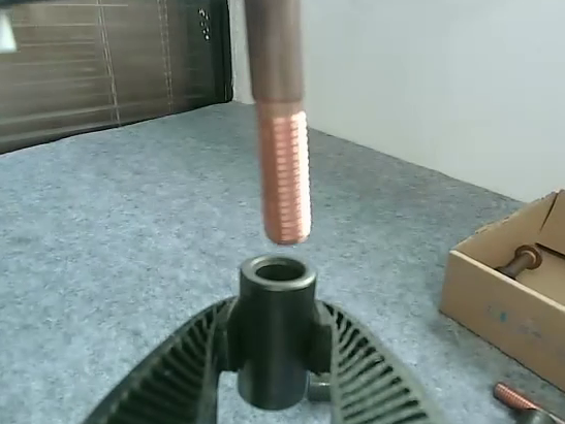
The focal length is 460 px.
Please compare point 510,243 and point 453,344 and say which is nearer to the camera.
That's point 453,344.

Is it point 555,411 or point 121,251 that's farther from the camera?
I think point 121,251.

Along the viewing direction, how far away is point 17,420?
Its depth is about 25.5 centimeters.

How far from the camera would you say point 71,32 is?
I'd say 62.6 centimeters.

Can you estimate how far point 510,243 is from point 453,344?
Close to 11.0 centimeters.

